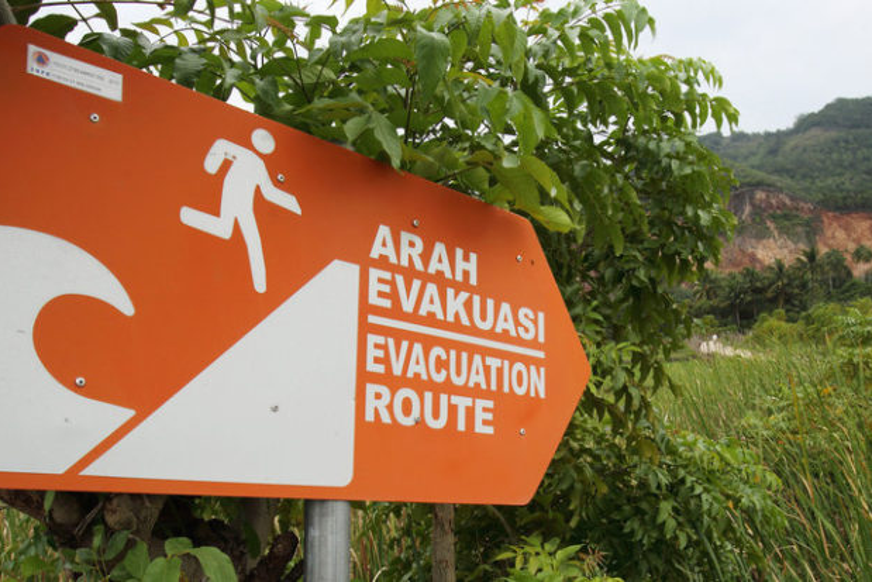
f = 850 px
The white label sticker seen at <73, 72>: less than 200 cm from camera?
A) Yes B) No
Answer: A) Yes
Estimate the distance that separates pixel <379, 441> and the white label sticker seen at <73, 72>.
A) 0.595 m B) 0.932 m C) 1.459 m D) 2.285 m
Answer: A) 0.595 m
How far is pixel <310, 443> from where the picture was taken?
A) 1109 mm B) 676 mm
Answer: A) 1109 mm
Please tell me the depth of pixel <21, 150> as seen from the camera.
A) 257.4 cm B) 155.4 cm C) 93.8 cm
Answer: C) 93.8 cm
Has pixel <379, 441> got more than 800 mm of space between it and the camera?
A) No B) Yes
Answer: B) Yes
